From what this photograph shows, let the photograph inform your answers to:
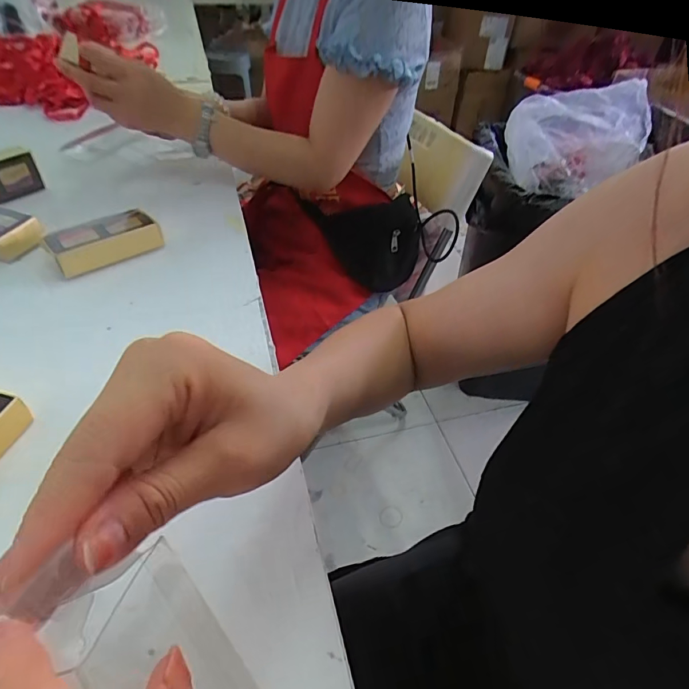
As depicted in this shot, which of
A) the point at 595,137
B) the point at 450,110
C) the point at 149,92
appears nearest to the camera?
the point at 149,92

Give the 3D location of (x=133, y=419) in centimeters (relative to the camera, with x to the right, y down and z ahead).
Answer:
(-6.6, 2.4, 14.2)

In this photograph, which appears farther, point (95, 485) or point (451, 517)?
point (451, 517)

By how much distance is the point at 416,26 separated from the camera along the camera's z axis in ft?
1.950

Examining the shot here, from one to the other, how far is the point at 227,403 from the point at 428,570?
38.5 centimetres

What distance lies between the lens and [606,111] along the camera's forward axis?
991 mm

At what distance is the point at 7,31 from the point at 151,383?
1.187 m

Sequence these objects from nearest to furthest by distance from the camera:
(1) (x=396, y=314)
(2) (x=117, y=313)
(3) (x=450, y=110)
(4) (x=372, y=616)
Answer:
1. (1) (x=396, y=314)
2. (4) (x=372, y=616)
3. (2) (x=117, y=313)
4. (3) (x=450, y=110)

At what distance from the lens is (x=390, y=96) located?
63.8cm

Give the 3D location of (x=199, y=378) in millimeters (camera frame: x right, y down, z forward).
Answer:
(-50, 12, 157)

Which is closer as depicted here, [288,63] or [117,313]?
[117,313]

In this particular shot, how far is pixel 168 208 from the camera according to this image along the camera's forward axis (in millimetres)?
632

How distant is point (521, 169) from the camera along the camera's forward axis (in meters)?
1.019

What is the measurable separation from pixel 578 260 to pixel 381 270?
0.581 meters

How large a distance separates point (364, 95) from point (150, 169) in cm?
34.8

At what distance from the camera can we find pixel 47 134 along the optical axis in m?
0.813

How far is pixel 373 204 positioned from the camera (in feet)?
2.688

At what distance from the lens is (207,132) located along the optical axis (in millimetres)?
632

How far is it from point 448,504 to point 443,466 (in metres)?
0.098

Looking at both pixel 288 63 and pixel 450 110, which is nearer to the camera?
pixel 288 63

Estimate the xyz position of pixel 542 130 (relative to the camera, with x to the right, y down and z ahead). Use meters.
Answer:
(0.457, -0.494, 1.046)

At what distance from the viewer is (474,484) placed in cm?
107.6

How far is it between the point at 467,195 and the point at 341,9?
33.7 cm
